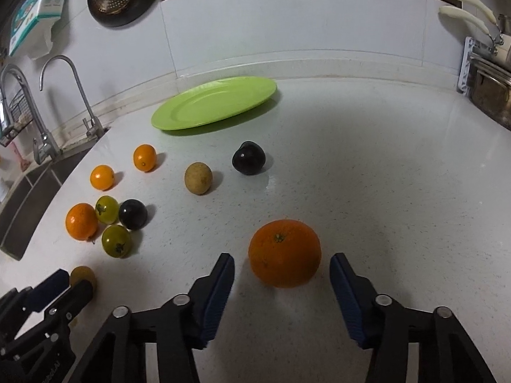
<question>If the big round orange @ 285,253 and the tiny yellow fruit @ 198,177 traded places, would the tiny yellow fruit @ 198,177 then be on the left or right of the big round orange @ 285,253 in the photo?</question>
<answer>Right.</answer>
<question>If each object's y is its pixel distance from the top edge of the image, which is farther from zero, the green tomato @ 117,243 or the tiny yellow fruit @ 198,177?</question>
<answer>The green tomato.</answer>
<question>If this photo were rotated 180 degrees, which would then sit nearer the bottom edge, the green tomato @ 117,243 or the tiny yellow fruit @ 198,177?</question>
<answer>The tiny yellow fruit.</answer>
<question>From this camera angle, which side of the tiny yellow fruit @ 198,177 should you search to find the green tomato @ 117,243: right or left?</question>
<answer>Left.</answer>
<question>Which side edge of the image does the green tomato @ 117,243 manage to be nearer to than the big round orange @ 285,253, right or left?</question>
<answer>Left.</answer>
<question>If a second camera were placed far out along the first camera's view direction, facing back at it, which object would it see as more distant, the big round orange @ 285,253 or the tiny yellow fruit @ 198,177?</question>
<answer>The big round orange.</answer>
